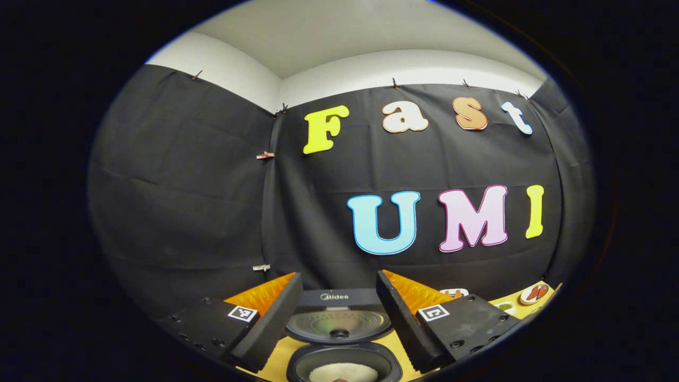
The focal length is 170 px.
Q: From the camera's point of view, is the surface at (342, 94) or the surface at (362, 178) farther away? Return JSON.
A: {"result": "surface at (342, 94)"}
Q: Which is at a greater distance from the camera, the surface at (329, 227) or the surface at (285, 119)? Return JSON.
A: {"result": "surface at (285, 119)"}
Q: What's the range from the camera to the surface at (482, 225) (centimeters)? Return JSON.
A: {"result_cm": 52.1}
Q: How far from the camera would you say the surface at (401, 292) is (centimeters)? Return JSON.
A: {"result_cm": 9.5}
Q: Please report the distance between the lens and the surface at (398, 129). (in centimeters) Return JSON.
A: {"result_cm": 74.5}
